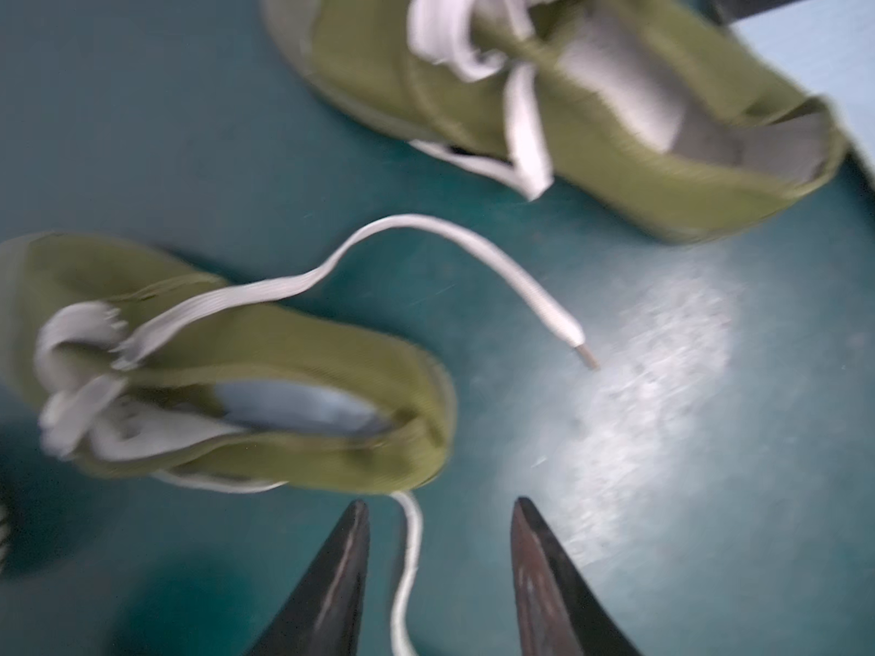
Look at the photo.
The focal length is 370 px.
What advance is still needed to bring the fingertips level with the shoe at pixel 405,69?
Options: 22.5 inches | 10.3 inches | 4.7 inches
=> 4.7 inches
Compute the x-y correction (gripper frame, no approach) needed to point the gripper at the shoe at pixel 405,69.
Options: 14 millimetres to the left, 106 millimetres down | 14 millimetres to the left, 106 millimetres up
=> 14 millimetres to the left, 106 millimetres up
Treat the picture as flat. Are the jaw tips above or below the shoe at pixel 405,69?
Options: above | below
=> below
